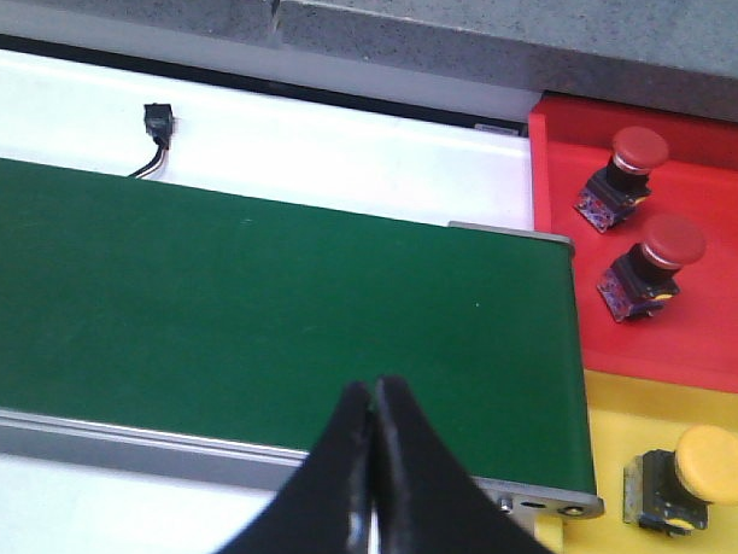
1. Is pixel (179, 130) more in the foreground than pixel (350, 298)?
no
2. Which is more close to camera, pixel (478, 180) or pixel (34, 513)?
pixel (34, 513)
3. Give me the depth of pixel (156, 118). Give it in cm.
46.8 cm
